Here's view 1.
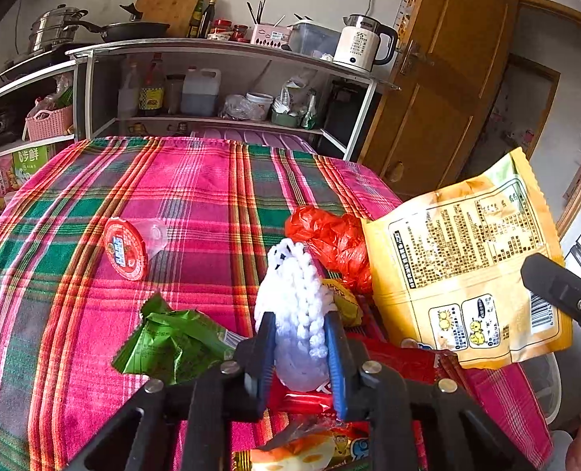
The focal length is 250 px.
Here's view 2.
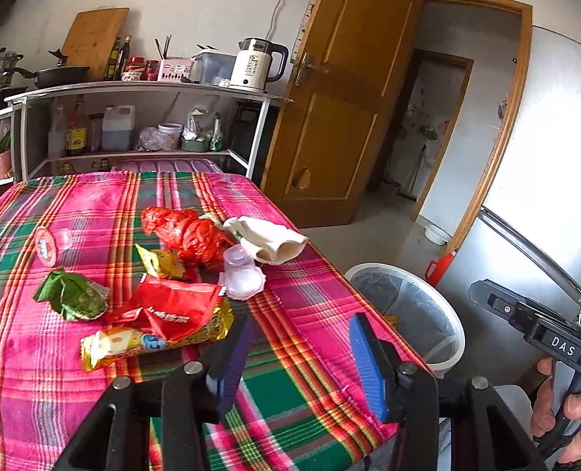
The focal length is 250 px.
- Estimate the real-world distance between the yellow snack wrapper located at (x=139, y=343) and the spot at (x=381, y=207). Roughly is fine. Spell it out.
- Two thousand six hundred twenty-three millimetres
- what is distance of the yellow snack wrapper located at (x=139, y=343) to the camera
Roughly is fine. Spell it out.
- One hundred forty-one millimetres
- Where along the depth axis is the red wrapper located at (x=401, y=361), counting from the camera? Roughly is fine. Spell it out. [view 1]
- One hundred twenty-six millimetres
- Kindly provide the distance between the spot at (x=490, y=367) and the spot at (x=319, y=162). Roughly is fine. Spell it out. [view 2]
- One thousand two hundred sixty-two millimetres
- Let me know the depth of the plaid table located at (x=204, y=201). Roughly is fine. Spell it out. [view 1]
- Two hundred fifty-three millimetres
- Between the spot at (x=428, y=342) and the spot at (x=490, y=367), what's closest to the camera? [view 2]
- The spot at (x=428, y=342)
